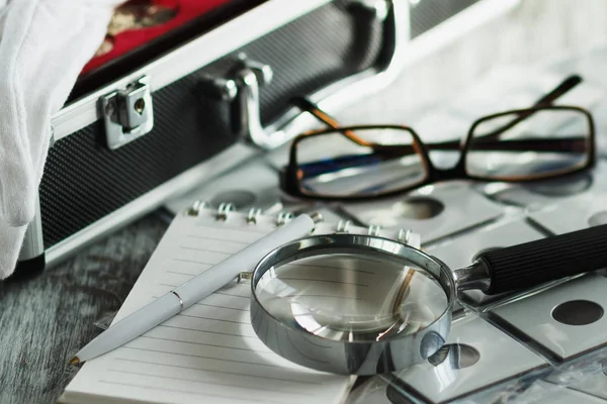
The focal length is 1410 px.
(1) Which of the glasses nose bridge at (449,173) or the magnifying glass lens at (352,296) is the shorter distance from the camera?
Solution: magnifying glass lens
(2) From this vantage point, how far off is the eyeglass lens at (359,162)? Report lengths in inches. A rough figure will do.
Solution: 25
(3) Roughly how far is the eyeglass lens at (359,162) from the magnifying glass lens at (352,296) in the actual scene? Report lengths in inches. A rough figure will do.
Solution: 5
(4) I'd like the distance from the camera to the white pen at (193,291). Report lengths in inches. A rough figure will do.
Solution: 20
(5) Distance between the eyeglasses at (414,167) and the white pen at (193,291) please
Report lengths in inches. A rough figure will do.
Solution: 6
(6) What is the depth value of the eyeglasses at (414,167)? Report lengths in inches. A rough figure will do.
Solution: 25
